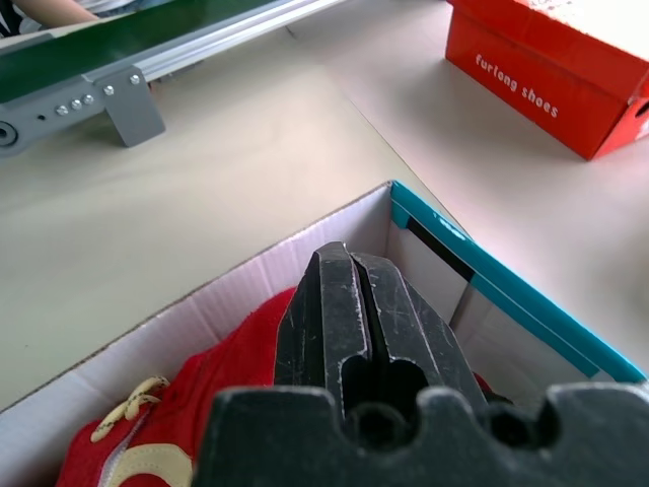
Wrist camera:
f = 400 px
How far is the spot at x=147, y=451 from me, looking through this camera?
Its depth is about 14.3 cm.
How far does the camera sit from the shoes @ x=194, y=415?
Roughly 14.8 cm from the viewpoint.
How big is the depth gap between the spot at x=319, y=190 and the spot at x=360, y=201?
by 14.3 cm
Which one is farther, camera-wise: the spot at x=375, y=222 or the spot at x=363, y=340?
I'd go with the spot at x=375, y=222.
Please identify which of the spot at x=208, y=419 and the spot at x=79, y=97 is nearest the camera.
Pretty sure it's the spot at x=208, y=419.
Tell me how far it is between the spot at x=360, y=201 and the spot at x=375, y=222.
They're about 2.1 cm apart.
